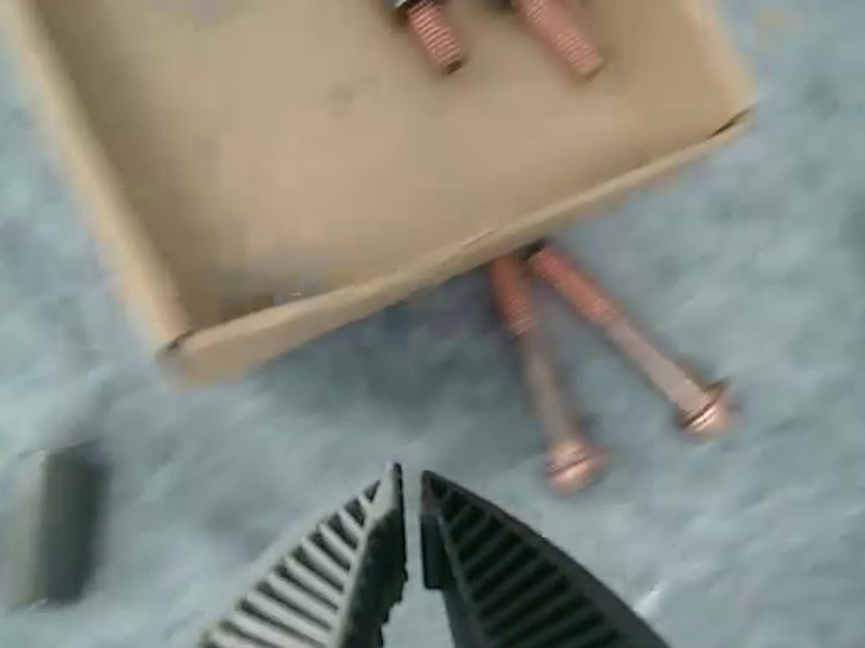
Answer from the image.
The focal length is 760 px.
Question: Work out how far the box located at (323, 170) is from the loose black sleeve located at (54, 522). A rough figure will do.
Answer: About 11 cm

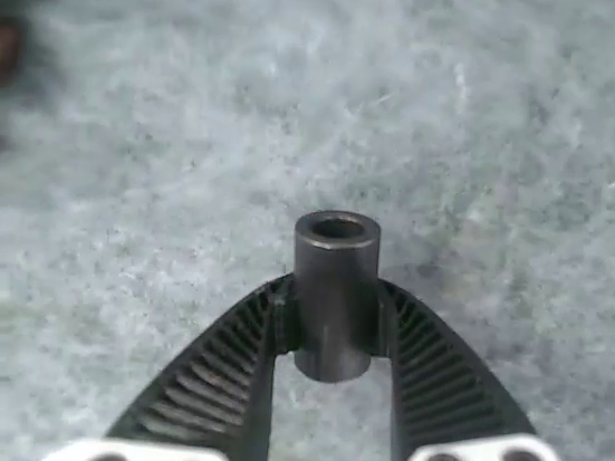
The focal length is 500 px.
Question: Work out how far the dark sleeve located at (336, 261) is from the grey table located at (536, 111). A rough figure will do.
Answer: About 7 cm

